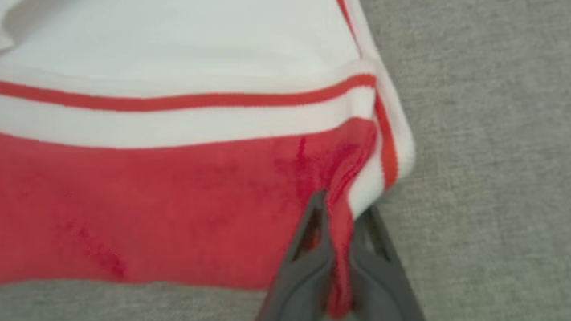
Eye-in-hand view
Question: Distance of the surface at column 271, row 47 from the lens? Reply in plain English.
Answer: In camera coordinates, the surface at column 271, row 47 has a depth of 4.5 in.

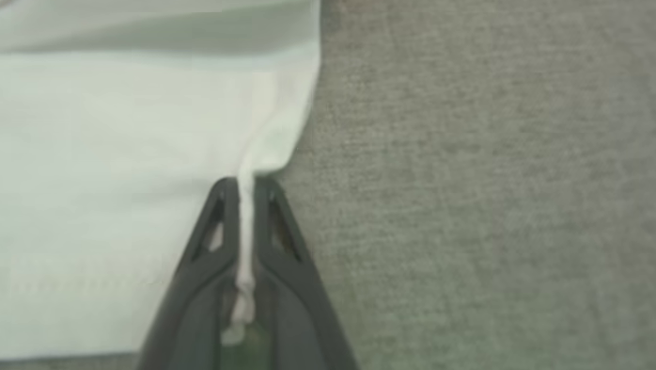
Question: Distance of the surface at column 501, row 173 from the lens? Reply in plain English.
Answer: In camera coordinates, the surface at column 501, row 173 has a depth of 4.2 in.

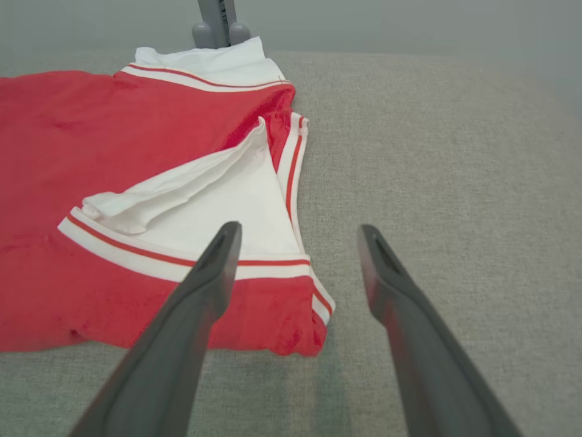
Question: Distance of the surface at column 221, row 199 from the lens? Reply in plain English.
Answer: In camera coordinates, the surface at column 221, row 199 has a depth of 7.8 in.

